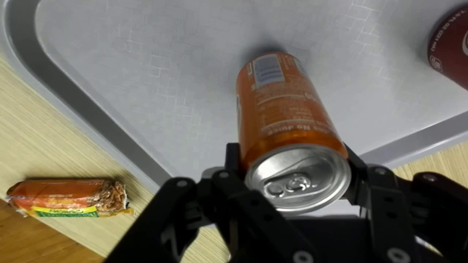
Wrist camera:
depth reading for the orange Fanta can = 14.1 cm.
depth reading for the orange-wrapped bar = 27.9 cm.
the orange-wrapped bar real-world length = 12.3 cm.
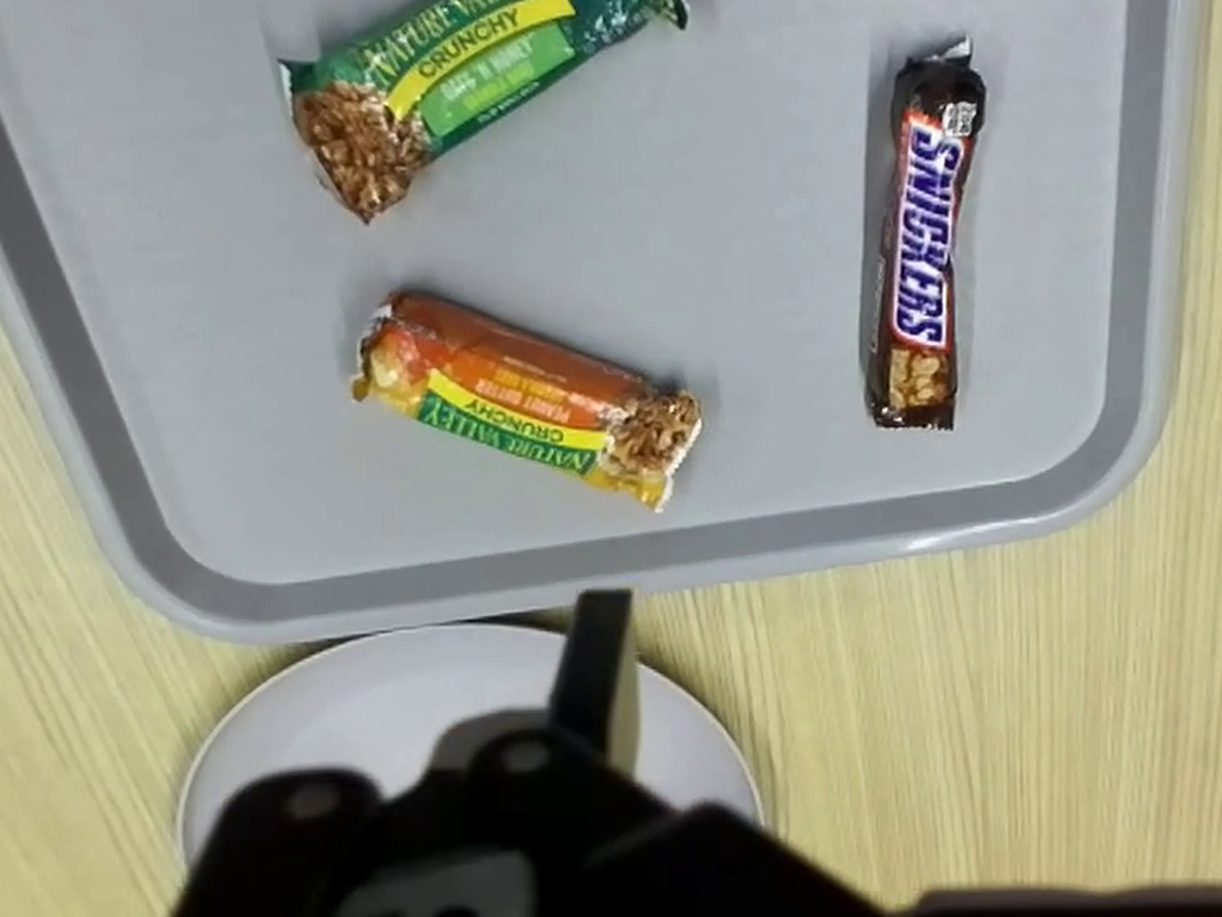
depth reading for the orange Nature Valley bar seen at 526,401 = 42.8 cm.
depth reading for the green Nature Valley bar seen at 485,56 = 37.3 cm.
